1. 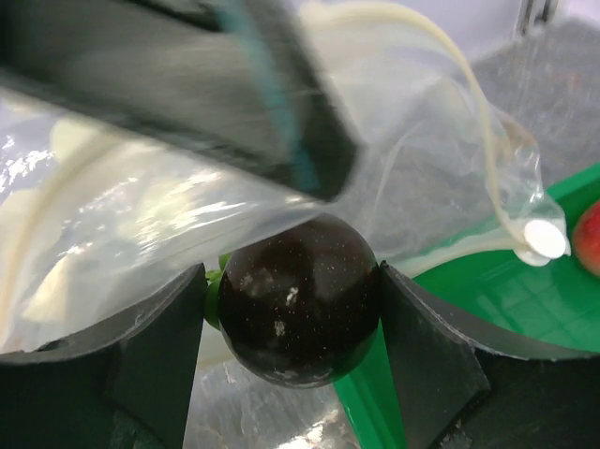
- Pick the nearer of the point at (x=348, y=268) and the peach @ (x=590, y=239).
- the point at (x=348, y=268)
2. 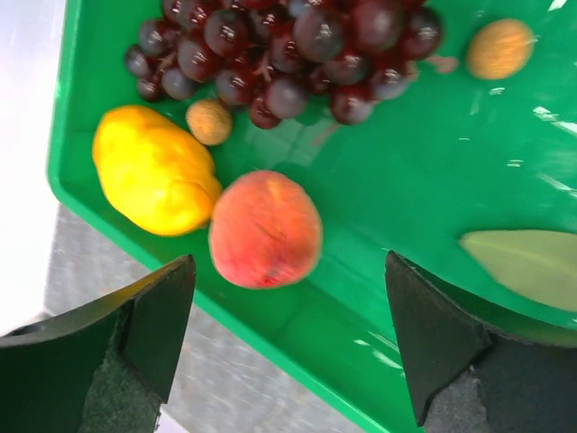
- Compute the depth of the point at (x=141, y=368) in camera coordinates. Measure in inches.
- 3.7in
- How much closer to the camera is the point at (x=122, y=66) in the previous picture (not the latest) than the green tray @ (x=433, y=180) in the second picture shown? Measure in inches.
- 5.0in
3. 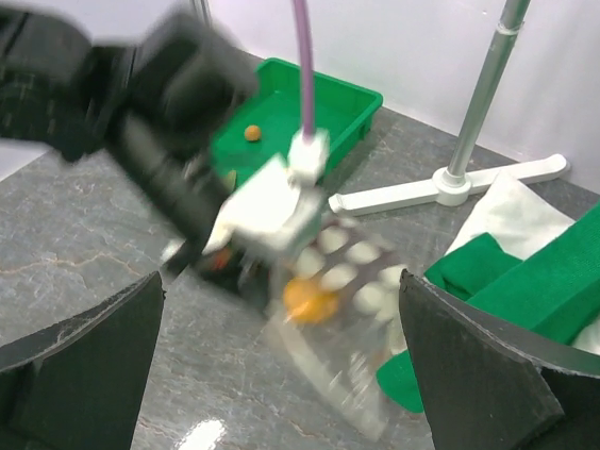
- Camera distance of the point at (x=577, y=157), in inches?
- 25.2in
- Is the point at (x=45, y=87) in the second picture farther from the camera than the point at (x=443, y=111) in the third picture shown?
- no
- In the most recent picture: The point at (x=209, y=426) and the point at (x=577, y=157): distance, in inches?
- 25.2in
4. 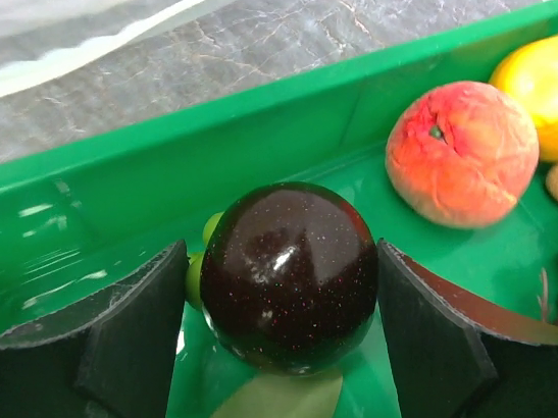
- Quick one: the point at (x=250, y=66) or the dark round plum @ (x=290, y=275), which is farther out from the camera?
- the point at (x=250, y=66)
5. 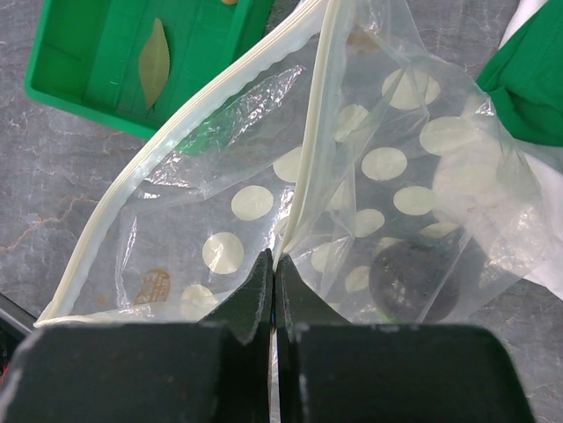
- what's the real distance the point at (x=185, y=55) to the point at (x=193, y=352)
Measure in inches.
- 15.9in
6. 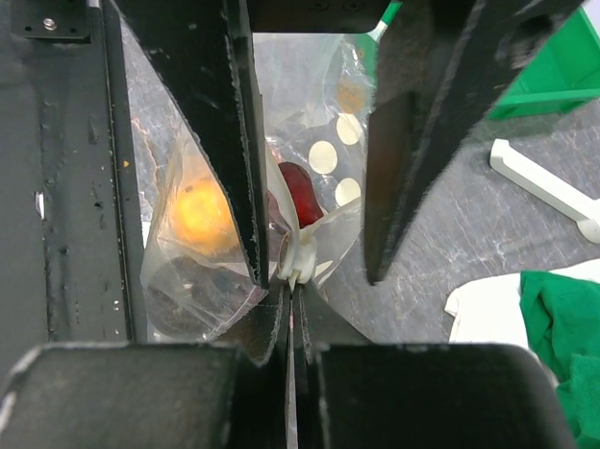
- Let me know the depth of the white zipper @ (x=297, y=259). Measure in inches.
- 4.8in
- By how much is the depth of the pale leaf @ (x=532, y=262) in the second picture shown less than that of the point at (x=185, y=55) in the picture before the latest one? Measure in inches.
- 7.7in
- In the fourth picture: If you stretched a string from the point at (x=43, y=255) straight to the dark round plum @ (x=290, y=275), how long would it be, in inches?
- 4.0in
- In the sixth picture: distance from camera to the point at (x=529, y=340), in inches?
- 16.3in
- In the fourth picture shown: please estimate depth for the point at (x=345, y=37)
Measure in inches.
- 10.4in
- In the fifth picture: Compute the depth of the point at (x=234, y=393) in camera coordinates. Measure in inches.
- 1.7in
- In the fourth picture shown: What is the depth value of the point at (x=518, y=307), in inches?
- 7.5in
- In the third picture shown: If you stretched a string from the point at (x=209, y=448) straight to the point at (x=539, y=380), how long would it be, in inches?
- 17.3in
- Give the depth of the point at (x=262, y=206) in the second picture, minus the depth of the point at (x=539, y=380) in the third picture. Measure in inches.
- 4.6in
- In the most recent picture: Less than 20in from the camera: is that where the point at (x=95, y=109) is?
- yes
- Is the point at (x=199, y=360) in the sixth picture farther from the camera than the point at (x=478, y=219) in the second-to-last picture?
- no
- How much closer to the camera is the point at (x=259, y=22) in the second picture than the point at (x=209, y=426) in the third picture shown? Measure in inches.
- 11.1in
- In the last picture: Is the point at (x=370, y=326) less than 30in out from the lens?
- yes
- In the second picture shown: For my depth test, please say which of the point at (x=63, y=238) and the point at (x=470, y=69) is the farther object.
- the point at (x=63, y=238)
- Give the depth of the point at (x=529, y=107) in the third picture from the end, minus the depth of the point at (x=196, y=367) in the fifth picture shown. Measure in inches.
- 6.2in
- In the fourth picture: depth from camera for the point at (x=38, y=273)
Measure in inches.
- 6.5in
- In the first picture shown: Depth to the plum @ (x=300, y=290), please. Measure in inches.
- 4.5in
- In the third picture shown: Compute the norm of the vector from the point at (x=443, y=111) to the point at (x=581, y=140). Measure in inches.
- 8.3in
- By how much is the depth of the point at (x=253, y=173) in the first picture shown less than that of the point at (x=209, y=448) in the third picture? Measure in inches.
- 14.3in
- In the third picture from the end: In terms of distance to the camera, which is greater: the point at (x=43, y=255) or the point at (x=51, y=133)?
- the point at (x=51, y=133)
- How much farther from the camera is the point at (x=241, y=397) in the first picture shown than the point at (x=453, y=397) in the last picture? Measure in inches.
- 10.3in
